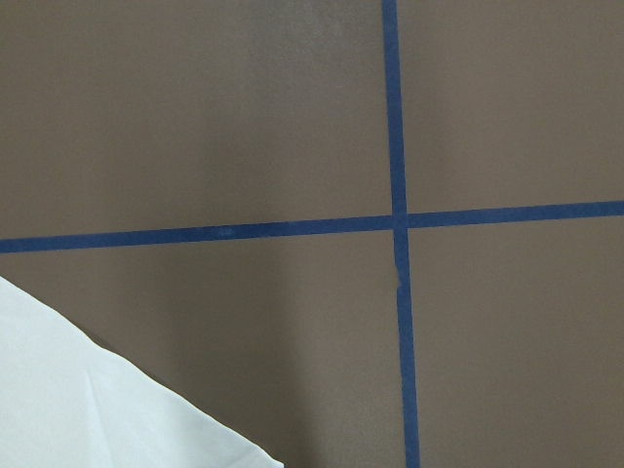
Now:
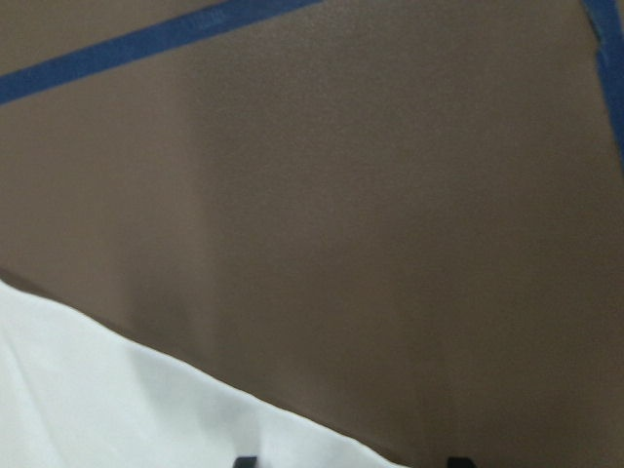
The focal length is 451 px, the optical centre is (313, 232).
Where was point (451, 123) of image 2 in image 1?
[329, 306]
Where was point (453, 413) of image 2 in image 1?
[306, 440]
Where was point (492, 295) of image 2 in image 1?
[333, 388]
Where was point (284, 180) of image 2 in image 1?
[246, 316]
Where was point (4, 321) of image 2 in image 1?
[85, 359]
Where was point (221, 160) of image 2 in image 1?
[217, 300]
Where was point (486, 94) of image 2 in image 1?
[346, 296]
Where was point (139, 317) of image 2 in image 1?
[160, 369]
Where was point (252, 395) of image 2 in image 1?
[211, 417]
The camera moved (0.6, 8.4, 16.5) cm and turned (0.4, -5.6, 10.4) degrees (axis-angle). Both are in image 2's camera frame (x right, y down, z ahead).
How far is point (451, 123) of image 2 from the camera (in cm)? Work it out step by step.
Match in image 1: (329, 306)
Lens distortion: small
Corrected for the turn = (329, 306) rotated by (-0.4, 5.6, -10.4) degrees = (387, 302)
Parallax in y = 302 − 123 = 179 px
Pixels from centre = 302 − 232 = 70 px
Depth = (focal length × move down − pixels from centre × move ahead) ÷ parallax = (451 × 8.4 − 70 × 16.5) ÷ 179 = (3788.4 − 1155) ÷ 179 = 2633.4 ÷ 179 = 14.7 cm
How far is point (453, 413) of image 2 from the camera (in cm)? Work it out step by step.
Match in image 1: (306, 440)
Lens distortion: small
Corrected for the turn = (306, 440) rotated by (-0.4, 5.6, -10.4) degrees = (388, 439)
Parallax in x = 388 − 453 = -65 px
Pixels from centre = 388 − 313 = 75 px
Depth = (focal length × move right − pixels from centre × move ahead) ÷ parallax = (451 × 0.6 − 75 × 16.5) ÷ (-65) = (270.6 − 1237.5) ÷ (-65) = -966.9 ÷ (-65) = 14.9 cm
